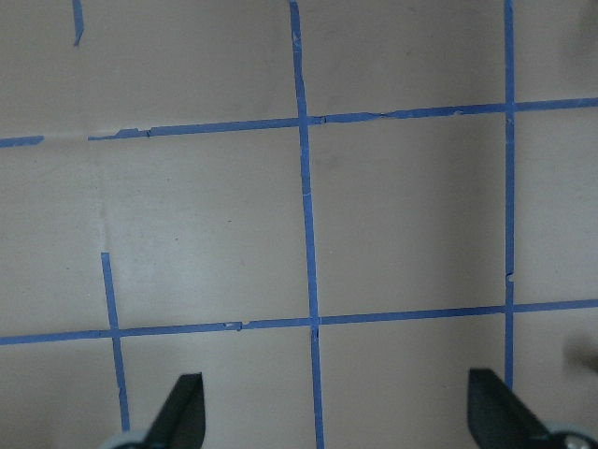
> Work out how far point x=554, y=188 is from the camera's viewpoint. Reply in plain English.
Point x=554, y=188 lies at roughly 508mm from the camera.
> distance camera point x=178, y=328
Reply in plain English.
From the viewpoint of this photo, point x=178, y=328 is 535mm away.
> Compute the norm of the vector from point x=178, y=328 to point x=234, y=176. Reply in plain English.
From point x=178, y=328 to point x=234, y=176 it is 200mm.
> please estimate depth for point x=543, y=257
Reply in plain English.
From the viewpoint of this photo, point x=543, y=257 is 520mm away.
> distance from camera to point x=383, y=196? Reply in plain English.
Measured from the camera, point x=383, y=196 is 511mm away.
